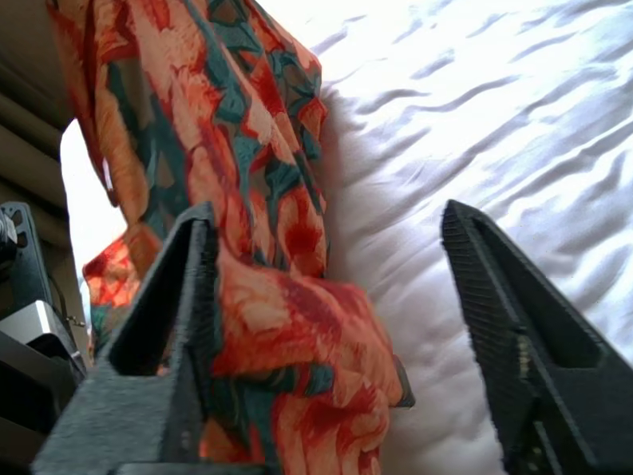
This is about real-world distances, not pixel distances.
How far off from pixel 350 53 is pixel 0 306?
54.8 cm

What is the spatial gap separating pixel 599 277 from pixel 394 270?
0.529 ft

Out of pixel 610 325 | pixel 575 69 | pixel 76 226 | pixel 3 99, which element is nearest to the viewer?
pixel 610 325

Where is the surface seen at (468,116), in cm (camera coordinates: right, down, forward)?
(14.8, -11.9, 50.9)

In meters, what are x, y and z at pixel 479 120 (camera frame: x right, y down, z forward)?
(0.156, -0.113, 0.502)

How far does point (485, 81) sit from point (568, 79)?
2.92 inches

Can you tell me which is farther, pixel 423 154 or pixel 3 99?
pixel 3 99

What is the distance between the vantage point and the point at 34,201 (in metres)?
1.50

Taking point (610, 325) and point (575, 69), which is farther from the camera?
point (575, 69)

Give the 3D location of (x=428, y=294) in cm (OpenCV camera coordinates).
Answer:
(9.5, 4.9, 44.8)

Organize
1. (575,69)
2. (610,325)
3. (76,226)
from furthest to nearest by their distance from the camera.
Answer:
1. (76,226)
2. (575,69)
3. (610,325)

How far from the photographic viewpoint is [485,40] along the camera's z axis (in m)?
0.54

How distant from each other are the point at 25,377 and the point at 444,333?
1.228 ft

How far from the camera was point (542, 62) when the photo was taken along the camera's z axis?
1.641ft

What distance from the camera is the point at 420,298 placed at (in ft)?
1.47

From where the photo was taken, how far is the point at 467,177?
1.579 ft

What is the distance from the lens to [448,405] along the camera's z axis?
0.40m

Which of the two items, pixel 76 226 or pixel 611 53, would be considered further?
pixel 76 226

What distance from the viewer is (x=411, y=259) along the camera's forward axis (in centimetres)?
46.9

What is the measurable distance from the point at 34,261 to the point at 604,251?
0.66 metres

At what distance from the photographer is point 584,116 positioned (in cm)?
46.0

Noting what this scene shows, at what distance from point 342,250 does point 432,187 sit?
104mm

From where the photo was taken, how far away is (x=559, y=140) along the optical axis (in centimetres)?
46.0
